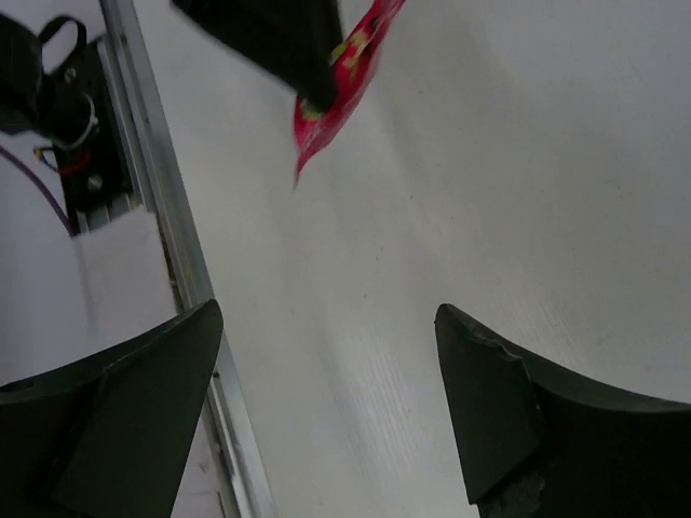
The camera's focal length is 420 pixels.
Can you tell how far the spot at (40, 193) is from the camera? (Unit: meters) 0.497
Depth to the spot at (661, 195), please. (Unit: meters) 0.291
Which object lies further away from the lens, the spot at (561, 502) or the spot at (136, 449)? spot at (136, 449)
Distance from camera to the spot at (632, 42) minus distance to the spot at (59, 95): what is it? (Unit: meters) -0.137
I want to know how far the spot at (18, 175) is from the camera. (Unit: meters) 0.515
